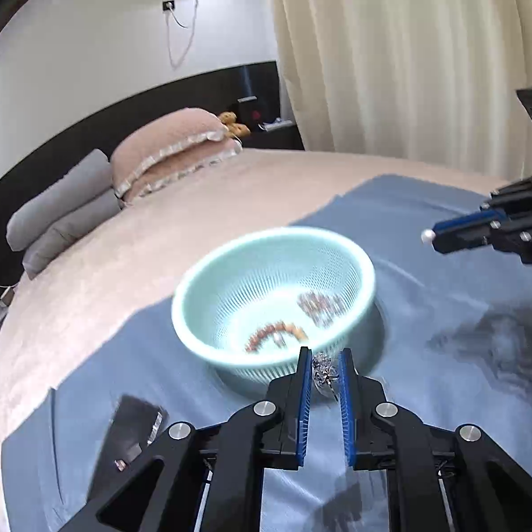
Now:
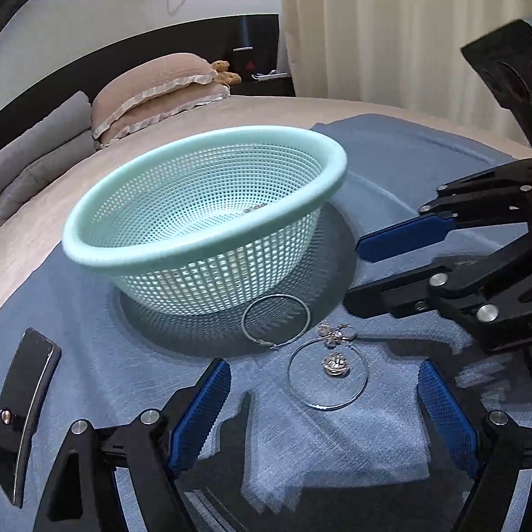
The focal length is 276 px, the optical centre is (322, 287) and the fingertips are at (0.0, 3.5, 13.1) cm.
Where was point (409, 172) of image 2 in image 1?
[418, 245]
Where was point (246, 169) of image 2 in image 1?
[296, 265]
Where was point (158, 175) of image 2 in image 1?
[226, 270]
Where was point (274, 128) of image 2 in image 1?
[314, 232]
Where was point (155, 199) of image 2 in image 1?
[224, 288]
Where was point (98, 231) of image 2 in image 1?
[193, 322]
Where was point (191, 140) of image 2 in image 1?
[247, 240]
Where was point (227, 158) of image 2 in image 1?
[279, 255]
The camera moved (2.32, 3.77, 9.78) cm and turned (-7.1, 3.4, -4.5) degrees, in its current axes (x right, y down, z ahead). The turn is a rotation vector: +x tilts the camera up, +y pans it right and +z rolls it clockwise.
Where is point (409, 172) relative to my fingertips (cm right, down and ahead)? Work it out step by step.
Same point in image 1: (418, 245)
Lens distortion: too large to triangulate
Depth ≈ 29.7 cm
Right of the camera ≈ 10.5 cm
Down from the camera ≈ -13.8 cm
From the fingertips = (right, down, depth) - fingertips = (10.5, -13.8, 29.7) - (0.0, 3.5, 13.1) = (10.5, -17.3, 16.6) cm
Would the fingertips close on that exact spot? no
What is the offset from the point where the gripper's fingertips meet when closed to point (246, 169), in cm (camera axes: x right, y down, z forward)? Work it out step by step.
Same point in image 1: (296, 265)
Lens distortion: too large to triangulate
Depth ≈ 24.5 cm
Right of the camera ≈ -7.4 cm
Down from the camera ≈ -11.5 cm
From the fingertips = (right, down, depth) - fingertips = (-7.4, -11.5, 24.5) - (0.0, 3.5, 13.1) = (-7.4, -15.0, 11.4) cm
Would the fingertips close on that exact spot? no
